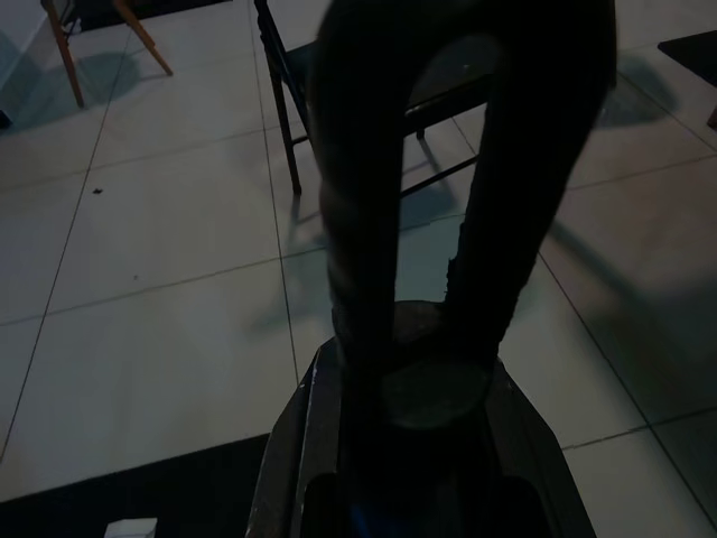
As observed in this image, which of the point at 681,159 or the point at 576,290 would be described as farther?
the point at 681,159

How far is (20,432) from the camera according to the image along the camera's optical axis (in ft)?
2.810

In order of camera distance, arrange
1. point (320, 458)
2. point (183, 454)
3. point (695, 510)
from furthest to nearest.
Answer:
point (183, 454) > point (695, 510) > point (320, 458)

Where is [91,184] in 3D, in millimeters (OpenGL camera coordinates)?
(-769, 231, -1321)

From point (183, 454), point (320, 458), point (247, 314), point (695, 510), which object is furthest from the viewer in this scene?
point (247, 314)

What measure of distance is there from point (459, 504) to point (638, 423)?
2.692 feet

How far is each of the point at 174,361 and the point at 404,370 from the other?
933 millimetres

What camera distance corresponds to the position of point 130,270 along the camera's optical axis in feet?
3.550

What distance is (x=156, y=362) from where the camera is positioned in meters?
0.913

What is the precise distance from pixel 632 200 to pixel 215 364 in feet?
3.120

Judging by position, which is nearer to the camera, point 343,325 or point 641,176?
point 343,325

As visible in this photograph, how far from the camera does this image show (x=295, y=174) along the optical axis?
1125 millimetres

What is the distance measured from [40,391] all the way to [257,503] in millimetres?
1060

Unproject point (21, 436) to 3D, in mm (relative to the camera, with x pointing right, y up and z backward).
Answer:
(-622, -319, -852)

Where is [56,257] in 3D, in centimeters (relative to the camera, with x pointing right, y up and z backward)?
(-75.1, 1.8, -114.2)

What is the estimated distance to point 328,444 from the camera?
0.219ft

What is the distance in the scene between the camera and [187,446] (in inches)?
31.59

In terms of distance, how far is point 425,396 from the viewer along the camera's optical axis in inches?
2.71

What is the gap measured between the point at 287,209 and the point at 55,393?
2.057 ft

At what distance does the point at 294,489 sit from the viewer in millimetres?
63

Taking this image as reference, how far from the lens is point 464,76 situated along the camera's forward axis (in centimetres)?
74.6

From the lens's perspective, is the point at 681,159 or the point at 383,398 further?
the point at 681,159

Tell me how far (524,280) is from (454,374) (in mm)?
18
